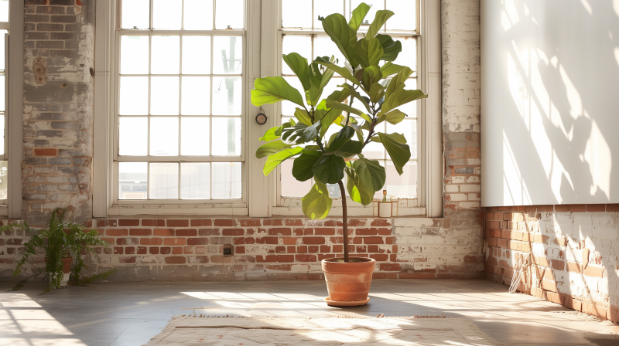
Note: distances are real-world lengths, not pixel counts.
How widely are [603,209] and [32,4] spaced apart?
186 inches

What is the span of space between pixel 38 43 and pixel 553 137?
4.26m

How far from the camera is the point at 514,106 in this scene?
360 centimetres

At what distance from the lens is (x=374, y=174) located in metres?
2.96

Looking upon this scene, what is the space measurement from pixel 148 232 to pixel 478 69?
132 inches

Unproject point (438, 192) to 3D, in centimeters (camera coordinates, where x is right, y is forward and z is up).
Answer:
(120, 430, -18)

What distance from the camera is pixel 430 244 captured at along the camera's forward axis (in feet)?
13.8

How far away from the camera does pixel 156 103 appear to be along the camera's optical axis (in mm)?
4312

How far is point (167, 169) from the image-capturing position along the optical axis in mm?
4293

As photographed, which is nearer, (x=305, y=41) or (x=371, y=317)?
(x=371, y=317)

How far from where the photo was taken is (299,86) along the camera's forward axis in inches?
172

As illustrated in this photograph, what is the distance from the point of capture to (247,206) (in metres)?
4.27

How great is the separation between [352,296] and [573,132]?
5.62 ft

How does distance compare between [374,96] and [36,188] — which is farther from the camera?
[36,188]

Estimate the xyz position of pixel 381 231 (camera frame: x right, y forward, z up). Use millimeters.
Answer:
(657, 4203, -530)

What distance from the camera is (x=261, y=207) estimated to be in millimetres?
4215

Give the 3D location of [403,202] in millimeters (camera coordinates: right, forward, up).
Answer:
(883, 4348, -280)

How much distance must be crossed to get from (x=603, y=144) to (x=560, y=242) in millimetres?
844

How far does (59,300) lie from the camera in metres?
3.27

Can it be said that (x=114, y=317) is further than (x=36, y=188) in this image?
No

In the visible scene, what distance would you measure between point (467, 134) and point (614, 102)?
185 centimetres
